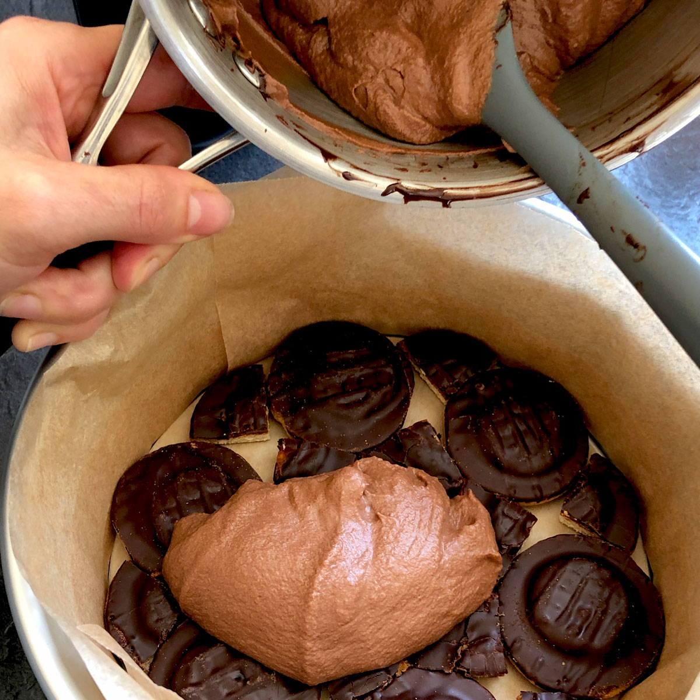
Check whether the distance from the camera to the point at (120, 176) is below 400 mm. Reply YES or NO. YES
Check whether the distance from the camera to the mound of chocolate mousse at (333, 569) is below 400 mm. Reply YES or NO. YES
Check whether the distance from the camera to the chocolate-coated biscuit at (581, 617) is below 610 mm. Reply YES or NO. YES
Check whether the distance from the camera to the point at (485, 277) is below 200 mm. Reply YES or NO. NO
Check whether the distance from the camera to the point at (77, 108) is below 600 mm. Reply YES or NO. YES
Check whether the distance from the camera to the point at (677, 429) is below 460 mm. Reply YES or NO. YES
